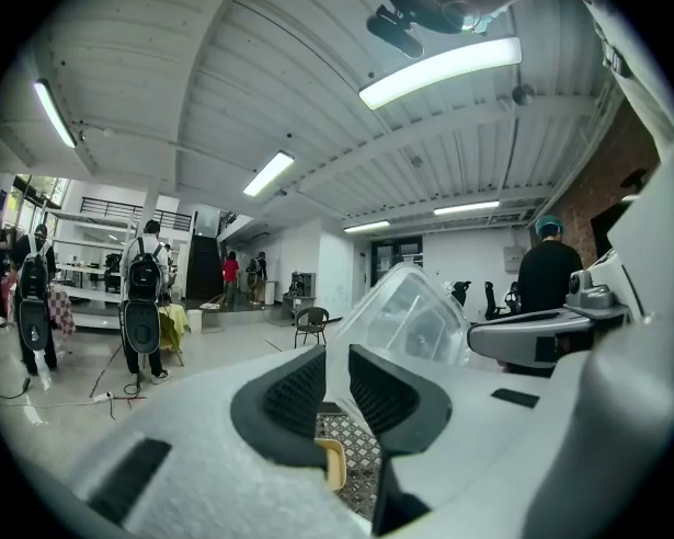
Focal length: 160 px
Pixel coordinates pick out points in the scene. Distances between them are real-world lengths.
Please estimate how far the spot at x=427, y=191 lies from the spot at x=202, y=146.
=> ~3.81 m
Which sits further from the lens, the spot at x=202, y=146 or the spot at x=484, y=210?
=> the spot at x=484, y=210
Quick one: depth of the spot at x=307, y=112?
=> ~1.35 m
Check the photo: how much farther is the spot at x=449, y=257 than the spot at x=427, y=191?
=> ~1.44 m
What's farther from the viewpoint: the spot at x=386, y=241 or the spot at x=440, y=240?
=> the spot at x=386, y=241
Work out how far the spot at x=484, y=210 is from the spot at x=440, y=240.
=> ~1.59 m
How far off is the spot at x=307, y=112 from the spot at x=386, y=241?
=> ~4.55 m
